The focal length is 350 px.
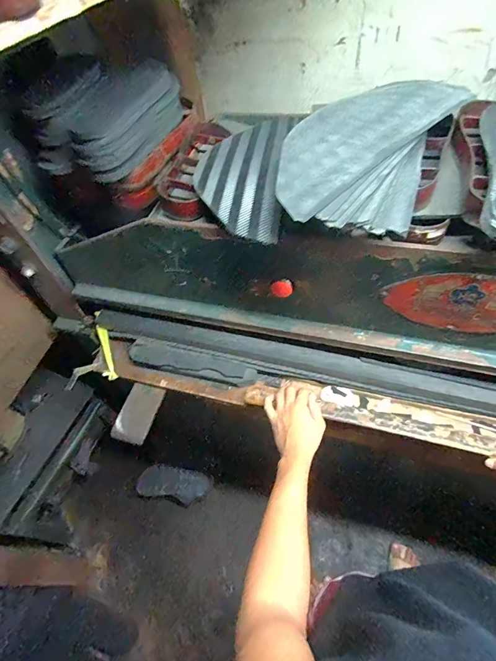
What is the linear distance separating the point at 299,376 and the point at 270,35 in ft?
4.484

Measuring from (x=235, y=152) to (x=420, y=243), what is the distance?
36.4 centimetres

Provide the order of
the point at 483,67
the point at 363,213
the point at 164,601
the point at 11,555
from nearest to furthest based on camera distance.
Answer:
the point at 363,213 → the point at 11,555 → the point at 483,67 → the point at 164,601

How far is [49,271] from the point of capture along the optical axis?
77.7 cm

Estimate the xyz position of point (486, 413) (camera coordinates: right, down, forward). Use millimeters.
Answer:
(435, 151, 641)

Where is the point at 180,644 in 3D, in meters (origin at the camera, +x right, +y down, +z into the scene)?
(-0.256, 1.193, 1.336)

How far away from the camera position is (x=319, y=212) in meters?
0.427

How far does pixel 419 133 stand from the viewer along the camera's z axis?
0.490 meters

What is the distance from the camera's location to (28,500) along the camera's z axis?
123.4 centimetres

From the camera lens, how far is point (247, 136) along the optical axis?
0.685 meters

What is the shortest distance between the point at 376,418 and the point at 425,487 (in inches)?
34.83

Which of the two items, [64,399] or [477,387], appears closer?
[477,387]

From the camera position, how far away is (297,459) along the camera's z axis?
587 mm

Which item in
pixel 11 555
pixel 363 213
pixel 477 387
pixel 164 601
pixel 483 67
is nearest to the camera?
pixel 363 213

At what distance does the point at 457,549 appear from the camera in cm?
123.9

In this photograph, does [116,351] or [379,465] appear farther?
[379,465]

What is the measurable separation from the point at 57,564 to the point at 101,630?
289mm

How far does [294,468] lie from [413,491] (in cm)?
98.7

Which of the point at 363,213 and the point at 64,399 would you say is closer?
the point at 363,213

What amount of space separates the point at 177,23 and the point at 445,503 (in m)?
2.042

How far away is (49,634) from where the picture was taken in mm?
1137

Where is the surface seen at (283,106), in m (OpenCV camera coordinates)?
(0.156, -0.983, 1.543)

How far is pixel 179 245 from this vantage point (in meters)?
0.660
